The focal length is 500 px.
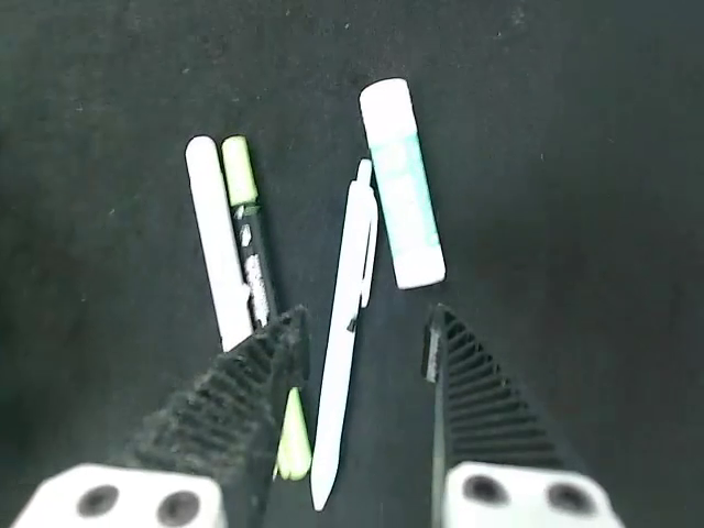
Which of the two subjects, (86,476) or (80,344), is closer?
(86,476)

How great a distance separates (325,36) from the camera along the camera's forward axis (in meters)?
0.215

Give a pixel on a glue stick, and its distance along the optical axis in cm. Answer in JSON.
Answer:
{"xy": [400, 199], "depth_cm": 20.9}

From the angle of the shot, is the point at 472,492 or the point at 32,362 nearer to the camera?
the point at 472,492

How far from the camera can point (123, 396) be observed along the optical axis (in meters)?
0.213

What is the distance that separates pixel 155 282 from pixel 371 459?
0.123 meters

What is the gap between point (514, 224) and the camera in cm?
22.5

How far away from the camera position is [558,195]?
0.226 meters

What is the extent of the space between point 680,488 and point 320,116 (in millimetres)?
244

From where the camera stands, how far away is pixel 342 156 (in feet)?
0.715

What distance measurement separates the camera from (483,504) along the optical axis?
0.245 feet

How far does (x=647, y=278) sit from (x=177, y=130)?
22.0cm

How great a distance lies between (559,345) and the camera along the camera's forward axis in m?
0.229

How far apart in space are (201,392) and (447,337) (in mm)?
57

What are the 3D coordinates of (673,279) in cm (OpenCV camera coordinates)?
(15.2, 1.0, 23.2)

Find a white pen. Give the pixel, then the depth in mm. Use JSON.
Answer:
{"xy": [349, 298], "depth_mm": 217}

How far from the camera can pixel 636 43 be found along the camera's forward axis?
0.742 ft

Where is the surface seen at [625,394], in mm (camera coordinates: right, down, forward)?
(130, 63, 232)

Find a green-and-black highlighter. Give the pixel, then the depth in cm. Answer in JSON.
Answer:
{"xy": [255, 274], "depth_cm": 21.0}

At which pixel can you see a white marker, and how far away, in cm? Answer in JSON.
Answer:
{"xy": [217, 249], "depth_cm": 20.8}
